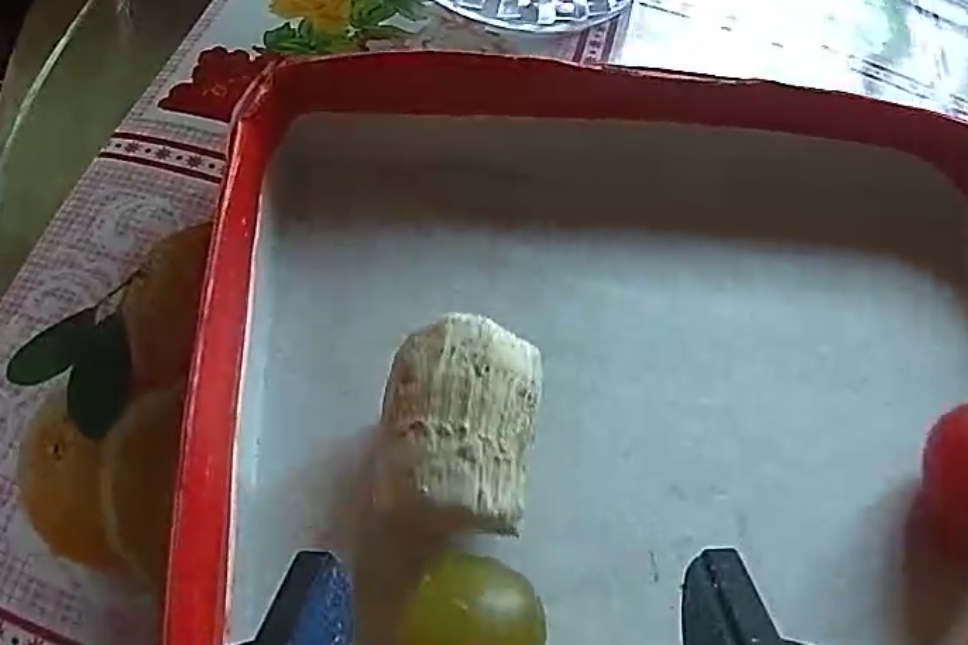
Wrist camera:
Q1. Would the part of the red-rimmed tray at (x=220, y=326) be in the half of this photo touching the neighbouring image if the neighbour went on the right?
A1. No

Q2. Which side edge of the frame is the red-rimmed tray at (x=220, y=326) closest to: right or left?
A2. Left

Q3. If rows were numbered upward starting from the bottom edge, which of the pale banana chunk or the green grape at (x=470, y=633) would be in a higher-numbered row?
A3. The pale banana chunk

